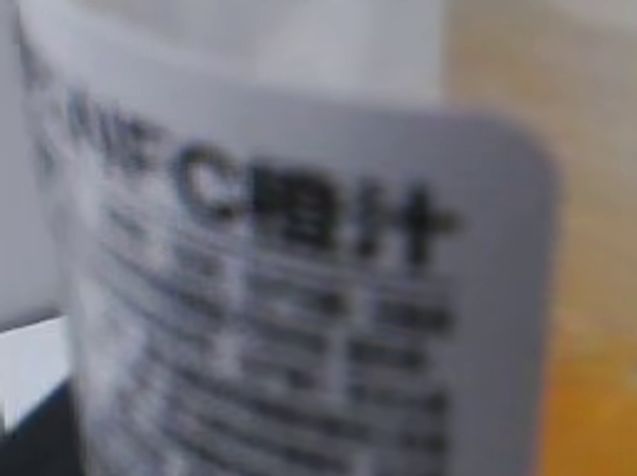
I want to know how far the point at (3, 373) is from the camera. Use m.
~0.388 meters.
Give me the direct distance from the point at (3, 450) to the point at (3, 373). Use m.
~0.301 meters.
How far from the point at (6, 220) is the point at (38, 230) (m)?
~0.011 meters.
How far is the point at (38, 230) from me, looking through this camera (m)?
~0.409 meters.
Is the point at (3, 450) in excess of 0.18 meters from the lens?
No.
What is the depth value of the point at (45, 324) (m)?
~0.409 meters.
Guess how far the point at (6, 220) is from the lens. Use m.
~0.405 meters.
